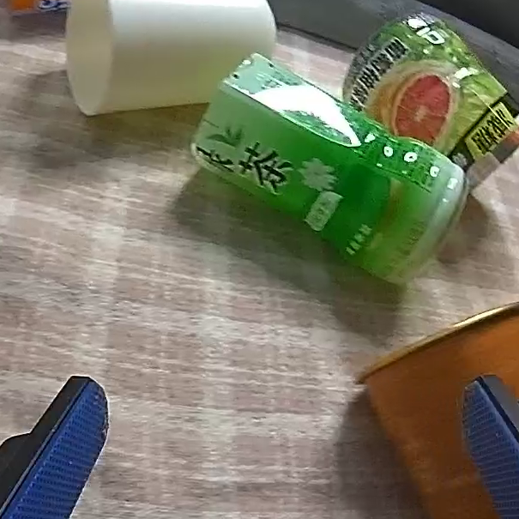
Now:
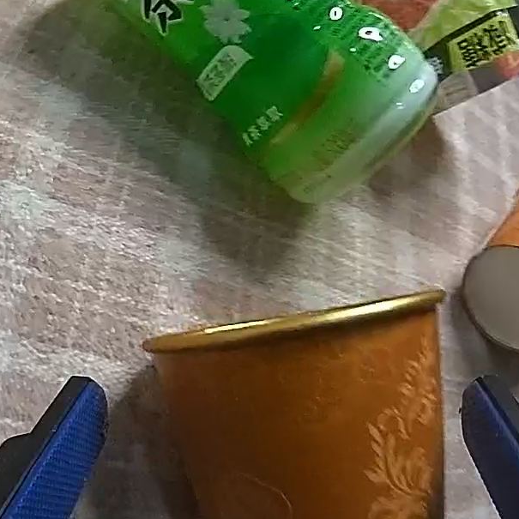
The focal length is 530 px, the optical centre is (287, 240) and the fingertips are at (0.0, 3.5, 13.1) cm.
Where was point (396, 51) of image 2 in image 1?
[433, 164]
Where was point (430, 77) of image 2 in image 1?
[459, 173]
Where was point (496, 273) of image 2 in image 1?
out of view
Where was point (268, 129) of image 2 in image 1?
[364, 241]
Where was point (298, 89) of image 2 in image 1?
[377, 210]
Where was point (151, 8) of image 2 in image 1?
[263, 178]
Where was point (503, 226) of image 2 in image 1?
out of view
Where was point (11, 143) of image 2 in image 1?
[195, 289]
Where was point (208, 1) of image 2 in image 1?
[302, 165]
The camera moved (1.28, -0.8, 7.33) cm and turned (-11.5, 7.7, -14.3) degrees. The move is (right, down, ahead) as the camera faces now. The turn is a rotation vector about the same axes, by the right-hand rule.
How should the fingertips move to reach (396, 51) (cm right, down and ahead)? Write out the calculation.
In image 1: (433, 164)
Lens distortion: too large to triangulate
Depth: about 14.6 cm
Right of the camera: about 3.2 cm
Down from the camera: about -5.5 cm
From the fingertips = (right, down, depth) - fingertips = (3.2, -5.5, 14.6) - (0.0, 3.5, 13.1) = (3.2, -9.0, 1.5) cm
Would the fingertips close on that exact spot? no
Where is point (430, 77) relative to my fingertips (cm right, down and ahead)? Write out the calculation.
In image 1: (459, 173)
Lens distortion: too large to triangulate
Depth: about 15.3 cm
Right of the camera: about 4.4 cm
Down from the camera: about -5.0 cm
From the fingertips = (right, down, depth) - fingertips = (4.4, -5.0, 15.3) - (0.0, 3.5, 13.1) = (4.4, -8.5, 2.2) cm
Would the fingertips close on that exact spot? no
